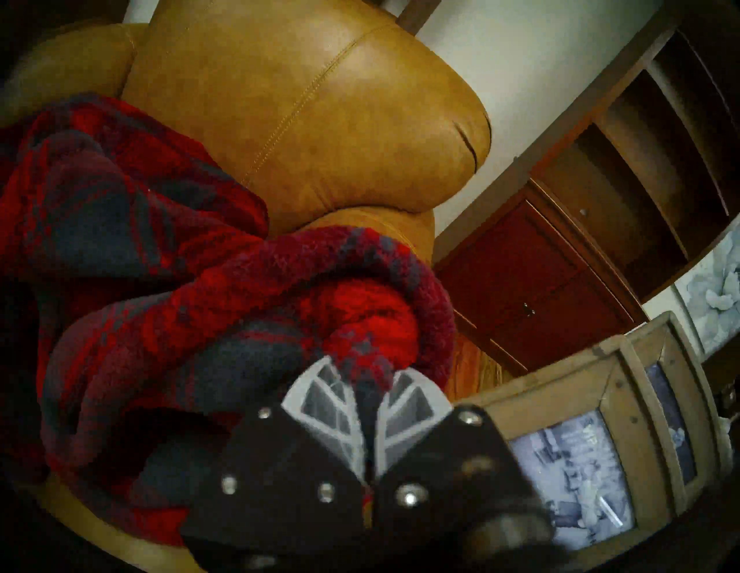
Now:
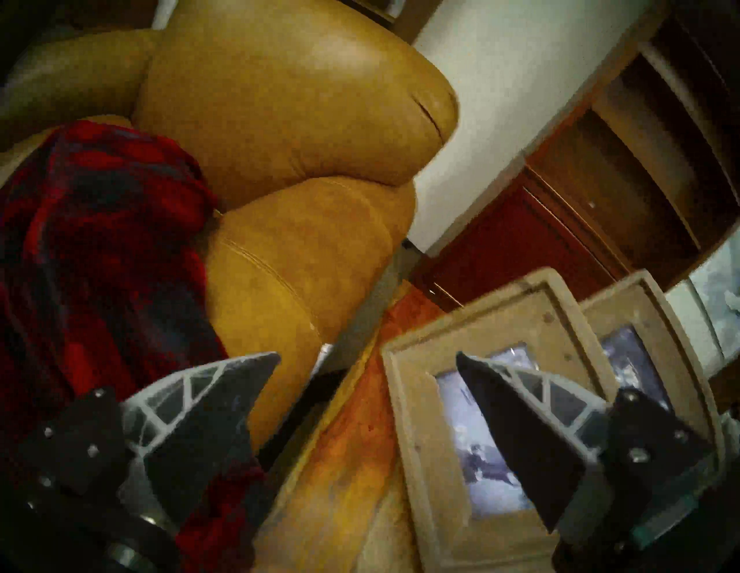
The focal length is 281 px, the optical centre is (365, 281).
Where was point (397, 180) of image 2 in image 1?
[426, 208]
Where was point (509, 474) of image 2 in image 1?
[579, 521]
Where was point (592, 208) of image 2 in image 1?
[583, 215]
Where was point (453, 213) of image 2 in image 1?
[446, 219]
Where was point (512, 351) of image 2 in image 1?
[585, 417]
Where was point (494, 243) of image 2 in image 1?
[495, 254]
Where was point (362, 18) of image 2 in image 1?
[391, 27]
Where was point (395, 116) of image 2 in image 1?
[433, 145]
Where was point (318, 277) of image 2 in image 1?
hidden
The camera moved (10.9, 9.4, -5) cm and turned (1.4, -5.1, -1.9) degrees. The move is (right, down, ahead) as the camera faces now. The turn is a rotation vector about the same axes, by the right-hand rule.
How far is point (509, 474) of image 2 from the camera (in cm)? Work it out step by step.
Same point in image 1: (579, 521)
Lens distortion: too large to triangulate
Depth ≈ 26.1 cm
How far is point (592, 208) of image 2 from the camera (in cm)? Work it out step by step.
Same point in image 1: (583, 215)
Lens distortion: too large to triangulate
Depth ≈ 123.3 cm
